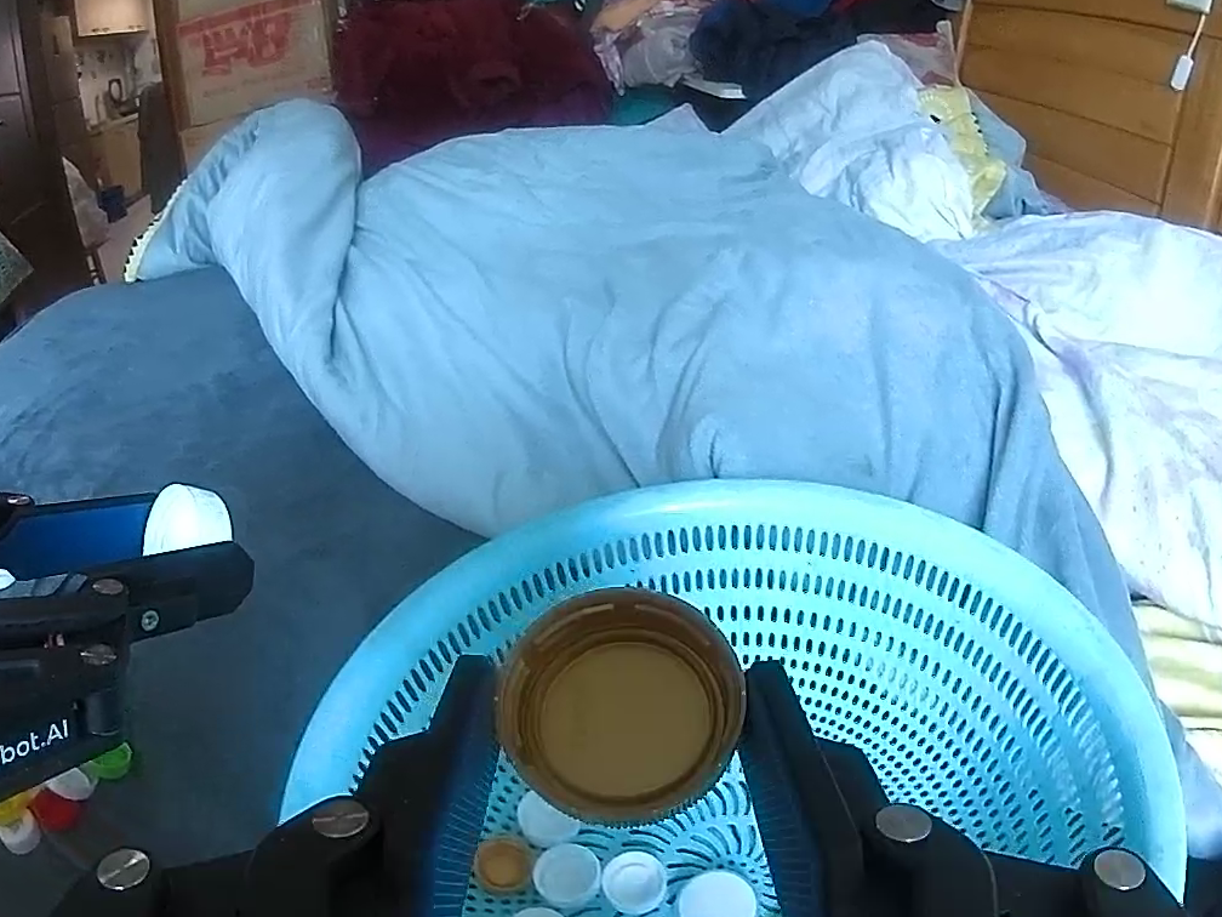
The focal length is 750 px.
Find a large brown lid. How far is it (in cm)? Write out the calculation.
Position in the image: (621, 705)
Edge pixels: (495, 707), (744, 707)
Span in pixels = 744 - 495 = 249 px
True span ≈ 3.8 cm
Distance from the camera = focal length × true span / span in pixels = 750 × 3.8 / 249 = 11.4 cm
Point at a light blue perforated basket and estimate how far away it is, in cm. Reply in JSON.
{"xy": [1085, 618], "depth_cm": 28.9}
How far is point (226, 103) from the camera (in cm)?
144.5
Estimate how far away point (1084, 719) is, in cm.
26.9
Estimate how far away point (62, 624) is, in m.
0.11
